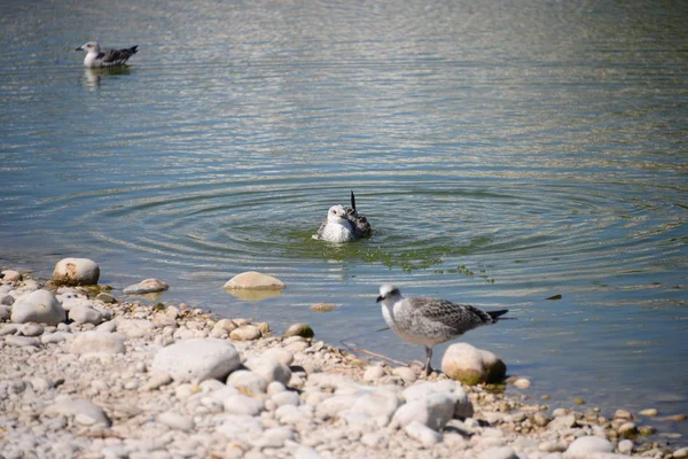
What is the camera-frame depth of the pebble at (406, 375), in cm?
2014.1
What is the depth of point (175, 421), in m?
16.58
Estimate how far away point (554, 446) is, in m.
16.84
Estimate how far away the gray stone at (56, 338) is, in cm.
2126.6
